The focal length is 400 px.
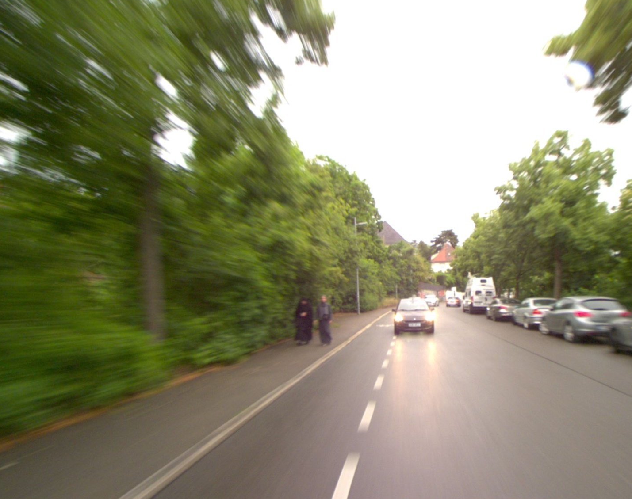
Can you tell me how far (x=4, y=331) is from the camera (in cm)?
527

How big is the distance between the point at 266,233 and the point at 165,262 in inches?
109

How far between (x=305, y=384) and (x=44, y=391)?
386 centimetres

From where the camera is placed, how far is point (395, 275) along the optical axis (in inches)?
2097

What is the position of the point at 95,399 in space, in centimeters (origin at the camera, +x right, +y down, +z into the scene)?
(-282, 202, 590)

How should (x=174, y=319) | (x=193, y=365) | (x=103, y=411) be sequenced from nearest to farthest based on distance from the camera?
1. (x=103, y=411)
2. (x=193, y=365)
3. (x=174, y=319)

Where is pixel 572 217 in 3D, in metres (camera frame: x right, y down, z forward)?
(12.11, -1.62, 17.20)

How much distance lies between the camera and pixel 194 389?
7.49 metres

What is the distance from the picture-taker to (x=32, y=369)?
186 inches

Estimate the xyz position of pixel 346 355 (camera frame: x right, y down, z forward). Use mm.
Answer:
(944, 3032, 11355)

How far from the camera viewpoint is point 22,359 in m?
5.13

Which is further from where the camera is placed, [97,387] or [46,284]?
[97,387]

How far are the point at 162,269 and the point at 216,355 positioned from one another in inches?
95.3

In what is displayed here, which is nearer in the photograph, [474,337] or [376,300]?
[474,337]

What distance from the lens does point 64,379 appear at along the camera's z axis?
19.0ft

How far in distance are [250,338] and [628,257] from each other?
56.7ft

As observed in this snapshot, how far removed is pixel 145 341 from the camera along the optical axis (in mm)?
8141

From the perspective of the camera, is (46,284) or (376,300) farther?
(376,300)

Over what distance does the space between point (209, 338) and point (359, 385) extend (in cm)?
390

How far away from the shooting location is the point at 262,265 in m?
11.1

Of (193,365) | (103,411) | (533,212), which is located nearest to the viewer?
(103,411)

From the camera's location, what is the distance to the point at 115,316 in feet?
42.4

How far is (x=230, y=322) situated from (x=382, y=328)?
1216cm
